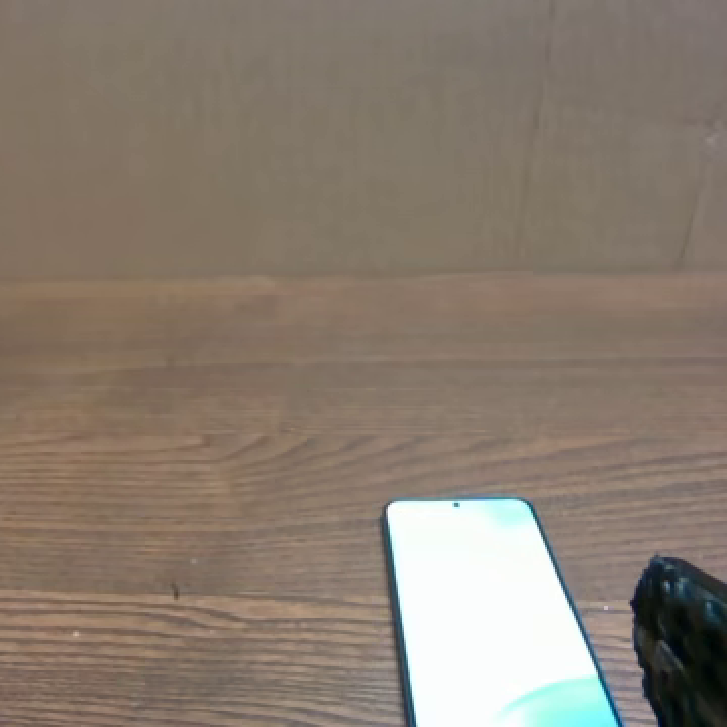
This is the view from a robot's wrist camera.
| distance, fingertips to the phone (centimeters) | 20.7 |
